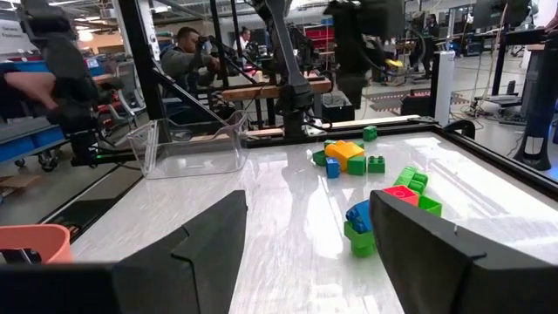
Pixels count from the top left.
**Question:** If pixel size alone were used to judge real size, would that method underestimate or overestimate the red block near x=405, y=191 relative to the small blue block near x=332, y=162?
**Answer:** Overestimate

**Question:** If the red block near x=405, y=191 were put where the small blue block near x=332, y=162 is and the small blue block near x=332, y=162 where the red block near x=405, y=191 is, would the small blue block near x=332, y=162 be moving toward the camera?
**Answer:** Yes

**Question:** Sweeping sideways from the photo's centre, which direction gets you to the edge without ever passing the red block near x=405, y=191, right or left?
**Answer:** Left

**Question:** To spot the red block near x=405, y=191 near the beginning of an edge-to-edge sweep of the photo, should the sweep begin at the left or right edge?
**Answer:** Right

